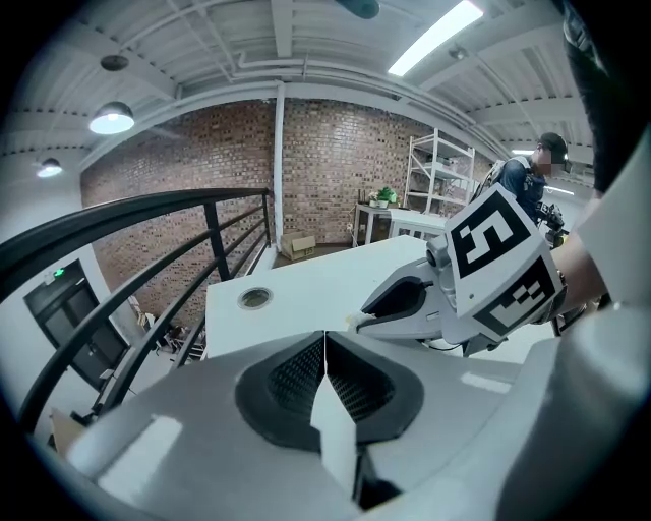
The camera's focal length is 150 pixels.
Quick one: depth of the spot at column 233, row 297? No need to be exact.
0.26 metres
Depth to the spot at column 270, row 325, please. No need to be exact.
0.21 metres
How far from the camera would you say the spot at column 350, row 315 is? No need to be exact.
0.23 metres
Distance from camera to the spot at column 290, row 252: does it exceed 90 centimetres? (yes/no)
yes
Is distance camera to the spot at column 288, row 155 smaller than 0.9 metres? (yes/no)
no
